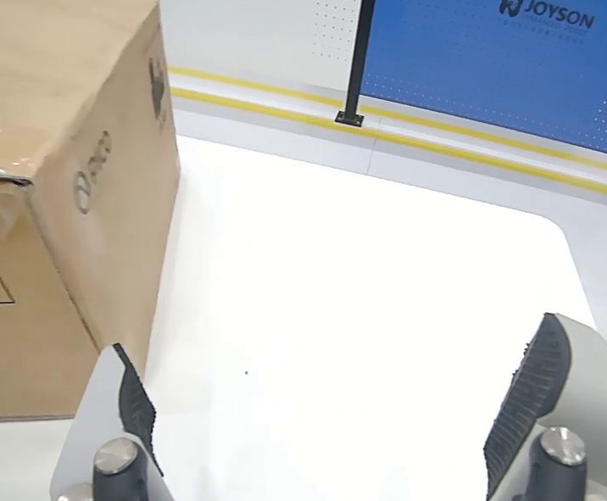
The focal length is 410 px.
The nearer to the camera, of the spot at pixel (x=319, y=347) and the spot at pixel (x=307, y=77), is the spot at pixel (x=319, y=347).
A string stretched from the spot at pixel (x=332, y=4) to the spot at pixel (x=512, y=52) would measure eighty-five centimetres.
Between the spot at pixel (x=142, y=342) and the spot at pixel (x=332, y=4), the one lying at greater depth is the spot at pixel (x=332, y=4).
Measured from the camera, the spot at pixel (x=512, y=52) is one hundred eighty-six centimetres away.
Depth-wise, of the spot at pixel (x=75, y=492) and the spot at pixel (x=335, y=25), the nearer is the spot at pixel (x=75, y=492).
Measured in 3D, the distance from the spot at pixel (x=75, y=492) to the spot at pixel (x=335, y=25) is two hundred twenty-two centimetres.
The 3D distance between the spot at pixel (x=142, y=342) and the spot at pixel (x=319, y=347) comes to twelve centimetres.
